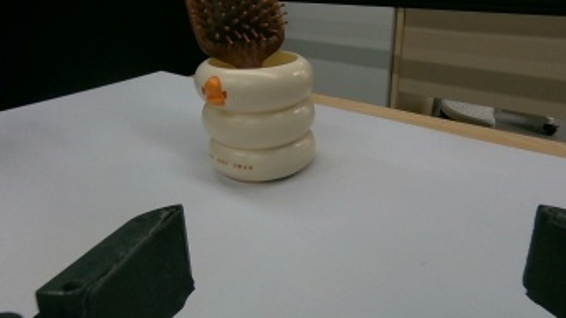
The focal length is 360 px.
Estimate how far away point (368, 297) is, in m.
0.216
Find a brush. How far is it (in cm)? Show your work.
Pixel: (237, 24)
Edges: (194, 32), (283, 32)
Size in the image = 283 - 194 = 89 px
Physical size ≈ 7.6 cm
Depth = focal length · physical size / size in the image = 360 · 7.6 / 89 = 30.7 cm
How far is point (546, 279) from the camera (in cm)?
8.5
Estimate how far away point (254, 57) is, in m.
0.316
